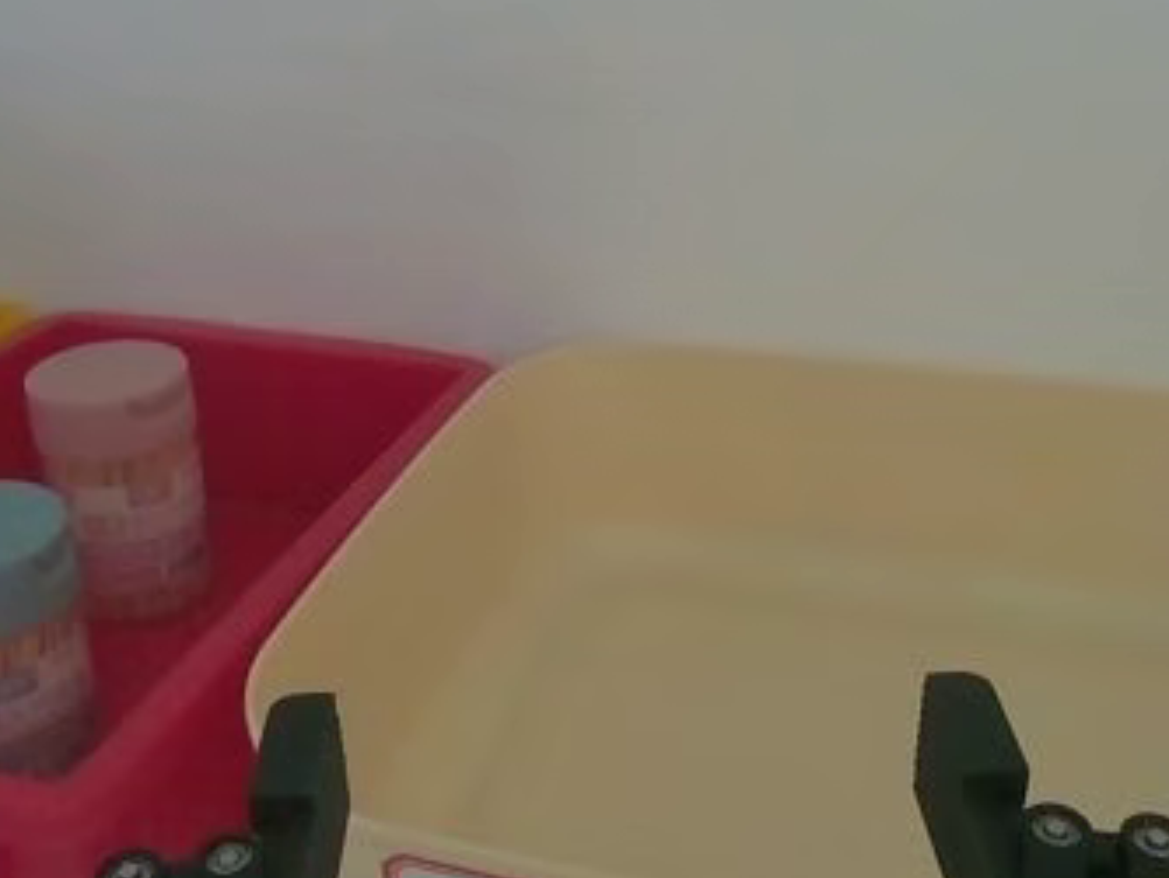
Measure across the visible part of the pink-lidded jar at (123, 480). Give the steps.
Real span ≈ 8.8 cm
Edge pixels: (101, 346), (146, 618)
Span in pixels = √((146 − 101)² + (618 − 346)²) = 276 px
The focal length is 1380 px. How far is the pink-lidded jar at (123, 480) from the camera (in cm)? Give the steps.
Distance = focal length × real span / span in pixels = 1380 × 8.8 / 276 = 44.0 cm
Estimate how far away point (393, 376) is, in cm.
47.1
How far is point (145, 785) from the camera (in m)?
0.282
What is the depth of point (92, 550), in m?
0.427
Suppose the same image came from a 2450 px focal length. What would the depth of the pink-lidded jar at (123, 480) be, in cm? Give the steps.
Distance = focal length × real span / span in pixels = 2450 × 8.8 / 276 = 78.1 cm
